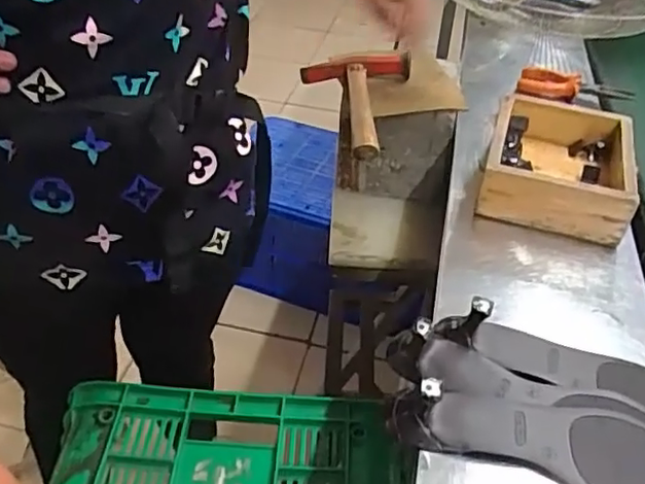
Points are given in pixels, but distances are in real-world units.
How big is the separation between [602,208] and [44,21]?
544 millimetres

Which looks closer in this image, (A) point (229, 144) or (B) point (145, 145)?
(B) point (145, 145)

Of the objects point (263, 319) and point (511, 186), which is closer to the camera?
point (511, 186)

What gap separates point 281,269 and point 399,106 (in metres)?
0.939

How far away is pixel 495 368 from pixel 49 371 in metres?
0.638

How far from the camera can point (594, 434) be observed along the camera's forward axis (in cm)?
46.9

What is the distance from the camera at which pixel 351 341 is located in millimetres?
1603

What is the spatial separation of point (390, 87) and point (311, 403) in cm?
42.3

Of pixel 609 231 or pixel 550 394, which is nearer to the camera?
pixel 550 394

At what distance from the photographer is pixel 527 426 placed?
469 millimetres

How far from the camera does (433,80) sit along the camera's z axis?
874 millimetres

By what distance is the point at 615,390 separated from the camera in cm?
50.2

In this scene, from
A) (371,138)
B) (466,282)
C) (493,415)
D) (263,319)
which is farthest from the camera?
(263,319)

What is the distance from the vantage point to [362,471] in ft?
2.252

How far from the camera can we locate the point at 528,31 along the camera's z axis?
1107mm

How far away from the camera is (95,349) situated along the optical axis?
0.860 metres

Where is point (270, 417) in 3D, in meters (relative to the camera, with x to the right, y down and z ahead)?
(-0.062, 0.206, 0.740)

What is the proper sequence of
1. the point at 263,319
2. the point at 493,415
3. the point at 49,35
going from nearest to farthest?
the point at 493,415 < the point at 49,35 < the point at 263,319

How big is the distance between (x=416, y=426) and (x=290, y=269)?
1.236m

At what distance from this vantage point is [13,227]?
58.4 centimetres

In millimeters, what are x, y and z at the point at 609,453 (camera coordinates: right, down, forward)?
(210, 155, 460)

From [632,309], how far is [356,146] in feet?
1.096

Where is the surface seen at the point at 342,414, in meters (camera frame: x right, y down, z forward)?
(0.023, 0.202, 0.737)
